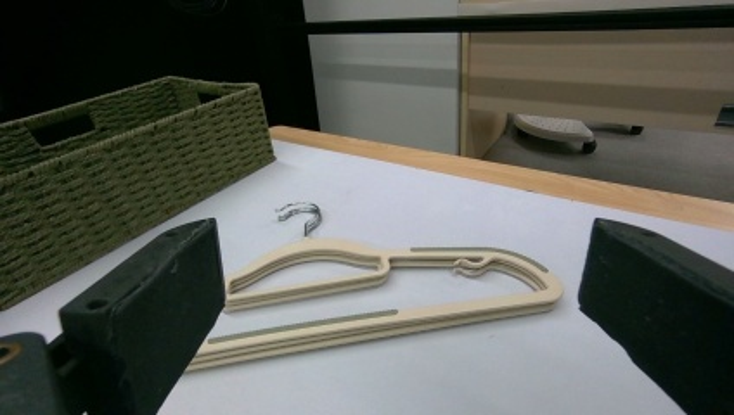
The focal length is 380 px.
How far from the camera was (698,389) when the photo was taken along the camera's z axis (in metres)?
0.067

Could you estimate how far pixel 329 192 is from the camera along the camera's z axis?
498 millimetres

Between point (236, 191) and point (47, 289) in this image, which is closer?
point (47, 289)

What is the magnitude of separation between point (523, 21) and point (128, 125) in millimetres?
961

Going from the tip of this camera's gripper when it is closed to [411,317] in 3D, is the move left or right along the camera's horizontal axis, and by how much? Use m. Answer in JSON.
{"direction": "right", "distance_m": 0.026}

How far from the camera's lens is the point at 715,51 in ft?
3.452

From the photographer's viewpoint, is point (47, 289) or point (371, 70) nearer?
point (47, 289)

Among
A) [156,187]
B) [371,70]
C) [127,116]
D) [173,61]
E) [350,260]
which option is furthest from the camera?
[371,70]

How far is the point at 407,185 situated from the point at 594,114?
3.763ft

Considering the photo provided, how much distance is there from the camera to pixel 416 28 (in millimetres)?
1151

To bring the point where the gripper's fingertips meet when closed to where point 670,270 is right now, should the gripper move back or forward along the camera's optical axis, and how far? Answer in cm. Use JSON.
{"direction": "back", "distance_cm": 4.2}

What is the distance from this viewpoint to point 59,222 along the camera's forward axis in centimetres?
39.1

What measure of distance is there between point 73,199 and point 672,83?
1.500 m

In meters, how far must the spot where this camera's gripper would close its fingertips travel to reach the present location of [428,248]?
0.262

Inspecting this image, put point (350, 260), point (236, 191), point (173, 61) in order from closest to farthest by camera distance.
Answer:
point (350, 260)
point (236, 191)
point (173, 61)

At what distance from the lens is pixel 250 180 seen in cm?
55.8

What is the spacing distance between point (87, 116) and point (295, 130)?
0.348 metres

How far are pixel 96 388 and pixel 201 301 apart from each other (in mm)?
25

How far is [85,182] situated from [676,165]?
2011 mm

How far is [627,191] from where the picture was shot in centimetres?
45.8

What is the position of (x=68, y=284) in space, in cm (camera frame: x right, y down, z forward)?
(-31.5, 8.2, 39.4)

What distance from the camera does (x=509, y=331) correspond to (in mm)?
285

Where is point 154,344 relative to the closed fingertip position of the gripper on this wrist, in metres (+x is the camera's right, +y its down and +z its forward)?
(-0.047, 0.018, -0.045)

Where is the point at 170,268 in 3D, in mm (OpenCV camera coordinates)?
(-38, 12, 72)

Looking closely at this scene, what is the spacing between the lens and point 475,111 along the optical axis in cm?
161.4

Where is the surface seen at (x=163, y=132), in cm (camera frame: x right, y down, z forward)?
(-24.6, -9.1, 45.5)

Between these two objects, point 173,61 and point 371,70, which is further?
point 371,70
